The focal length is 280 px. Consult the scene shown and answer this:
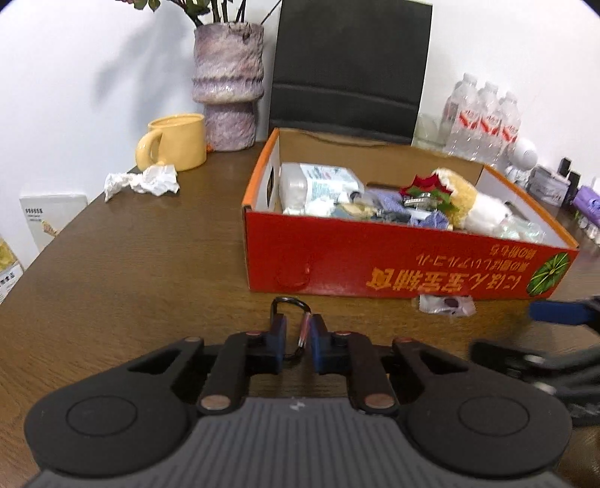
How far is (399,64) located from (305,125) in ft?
0.66

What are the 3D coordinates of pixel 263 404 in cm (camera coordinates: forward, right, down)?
(5.9, -0.8, 3.6)

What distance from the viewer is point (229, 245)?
25.6 centimetres

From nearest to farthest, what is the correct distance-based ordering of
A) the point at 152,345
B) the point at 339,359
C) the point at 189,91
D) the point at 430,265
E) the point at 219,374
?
1. the point at 219,374
2. the point at 339,359
3. the point at 152,345
4. the point at 430,265
5. the point at 189,91

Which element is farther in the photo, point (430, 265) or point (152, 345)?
point (430, 265)

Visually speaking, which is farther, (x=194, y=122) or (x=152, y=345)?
(x=194, y=122)

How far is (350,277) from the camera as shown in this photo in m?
0.20

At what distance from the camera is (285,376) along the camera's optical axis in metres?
0.16

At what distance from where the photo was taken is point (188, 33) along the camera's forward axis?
0.43 meters

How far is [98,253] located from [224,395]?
252 mm

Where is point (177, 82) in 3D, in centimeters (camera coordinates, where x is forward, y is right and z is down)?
(49.2, -26.5, -37.1)

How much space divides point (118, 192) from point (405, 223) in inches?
14.58

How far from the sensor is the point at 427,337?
0.18 metres

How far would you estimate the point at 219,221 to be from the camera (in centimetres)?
29.0

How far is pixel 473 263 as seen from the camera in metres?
0.19

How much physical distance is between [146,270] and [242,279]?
88mm

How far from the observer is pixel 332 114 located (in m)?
0.43

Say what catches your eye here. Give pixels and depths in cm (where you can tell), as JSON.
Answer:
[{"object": "black carabiner", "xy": [291, 305], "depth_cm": 20.3}, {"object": "crumpled tissue", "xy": [144, 182], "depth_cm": 32.9}, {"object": "plastic bottle", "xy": [319, 184], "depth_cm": 27.7}, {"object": "red cardboard box", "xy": [375, 259], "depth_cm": 18.5}, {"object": "small clear wrapper", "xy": [446, 303]}, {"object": "black bag", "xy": [349, 68], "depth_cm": 38.5}]
